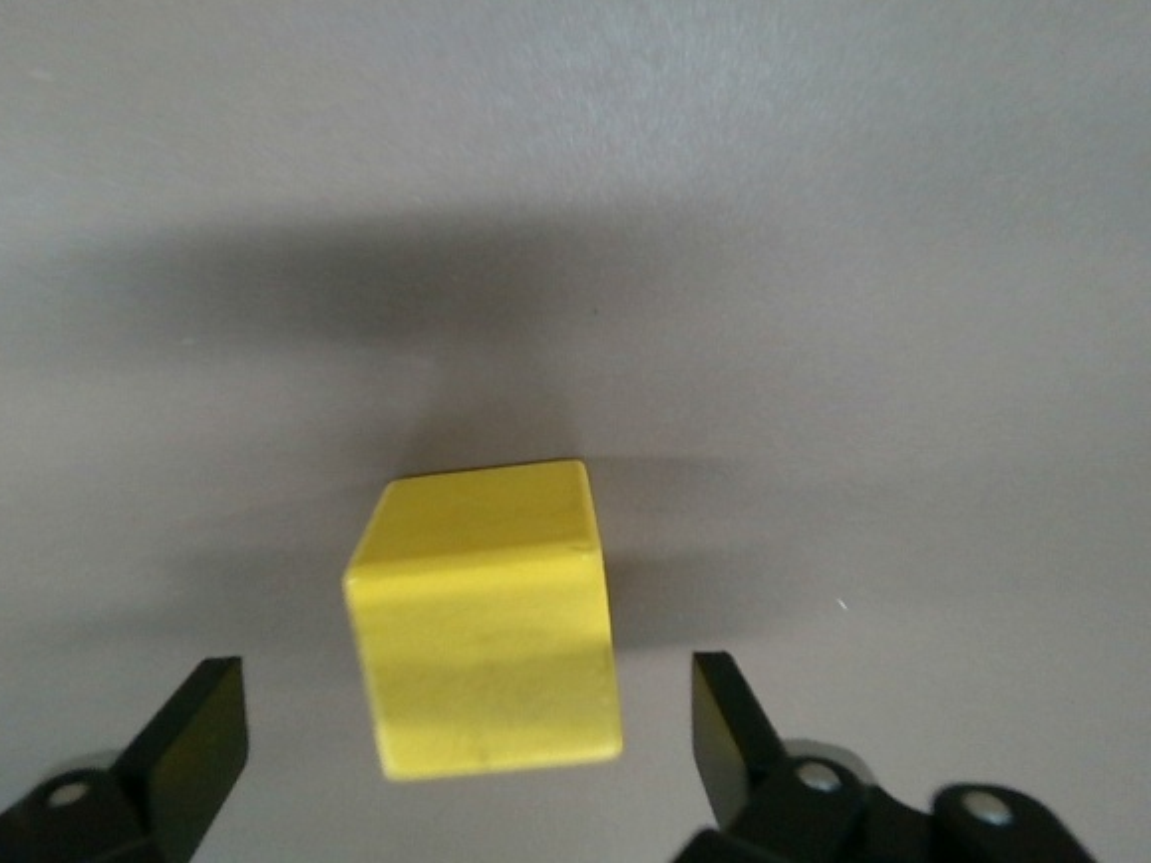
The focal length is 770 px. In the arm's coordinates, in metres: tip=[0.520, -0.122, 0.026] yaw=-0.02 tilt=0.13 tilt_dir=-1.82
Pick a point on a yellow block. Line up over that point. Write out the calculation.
Yellow block: pixel (488, 617)
Going straight down, the gripper lands at: (469, 668)
Gap right in the image ≈ 0.006 m
Gap up in the image ≈ 0.018 m
Image right, in the arm's axes = (cos(yaw), sin(yaw)) = (cos(-0.02), sin(-0.02)) = (1.000, -0.020)
Image up, in the arm's axes = (-sin(yaw), cos(yaw)) = (0.020, 1.000)
Move = gap right × image right + gap up × image up = 0.006 × (1.000, -0.020) + 0.018 × (0.020, 1.000) = (0.006, 0.018) m
Goal = tip + move = (0.520, -0.122) + (0.006, 0.018) = (0.526, -0.104) m
Length of the move = √(0.006² + 0.018²) = 0.019 m
Lined up already (within 0.02 m)? 0.019 < 0.02, so yes
